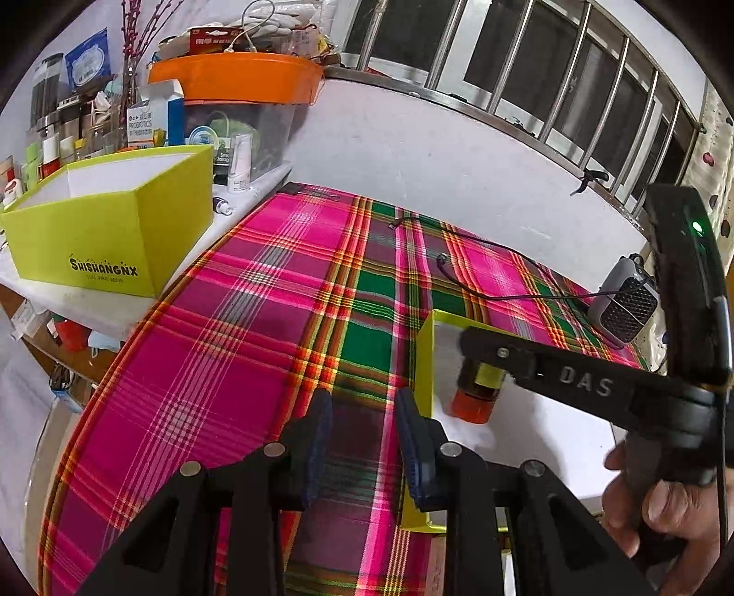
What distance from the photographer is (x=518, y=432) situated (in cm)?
18.2

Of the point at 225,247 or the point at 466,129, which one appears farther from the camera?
the point at 466,129

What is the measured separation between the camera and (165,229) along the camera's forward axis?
0.594ft

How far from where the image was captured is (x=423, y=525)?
101 mm

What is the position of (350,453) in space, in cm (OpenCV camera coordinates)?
(-0.8, 7.7, 15.2)

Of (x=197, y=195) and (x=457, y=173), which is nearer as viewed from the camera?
(x=197, y=195)

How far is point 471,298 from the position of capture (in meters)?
0.29

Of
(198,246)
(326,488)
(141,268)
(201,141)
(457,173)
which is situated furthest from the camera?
(457,173)

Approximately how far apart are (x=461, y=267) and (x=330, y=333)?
8.52 inches

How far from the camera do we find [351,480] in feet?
0.46

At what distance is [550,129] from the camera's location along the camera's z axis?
16.29 inches

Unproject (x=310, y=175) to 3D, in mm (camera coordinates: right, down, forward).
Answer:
(-117, -320, 548)

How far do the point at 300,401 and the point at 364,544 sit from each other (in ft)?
0.31

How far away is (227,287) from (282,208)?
0.577ft

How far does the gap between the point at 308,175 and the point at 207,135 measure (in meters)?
0.26

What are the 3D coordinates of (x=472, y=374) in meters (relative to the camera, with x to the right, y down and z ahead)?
(0.065, 0.031, 0.157)

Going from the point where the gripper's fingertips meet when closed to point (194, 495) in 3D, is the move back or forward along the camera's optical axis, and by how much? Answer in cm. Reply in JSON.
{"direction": "back", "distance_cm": 7.7}

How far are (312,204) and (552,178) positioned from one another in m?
0.56

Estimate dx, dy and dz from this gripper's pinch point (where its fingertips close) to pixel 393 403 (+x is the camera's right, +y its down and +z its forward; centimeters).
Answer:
(2.0, 2.0, 5.2)

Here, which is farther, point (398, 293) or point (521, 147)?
point (521, 147)

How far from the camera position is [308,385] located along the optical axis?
0.580ft

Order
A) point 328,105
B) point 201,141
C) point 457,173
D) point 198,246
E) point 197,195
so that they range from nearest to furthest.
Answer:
point 197,195 → point 198,246 → point 201,141 → point 328,105 → point 457,173

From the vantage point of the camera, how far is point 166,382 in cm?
14.7

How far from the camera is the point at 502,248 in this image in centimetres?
43.4

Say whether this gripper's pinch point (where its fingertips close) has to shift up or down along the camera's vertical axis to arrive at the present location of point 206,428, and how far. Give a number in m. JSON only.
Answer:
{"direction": "down", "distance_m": 0.027}

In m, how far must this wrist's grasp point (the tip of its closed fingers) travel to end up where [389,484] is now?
0.06

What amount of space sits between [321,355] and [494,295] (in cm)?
22.6
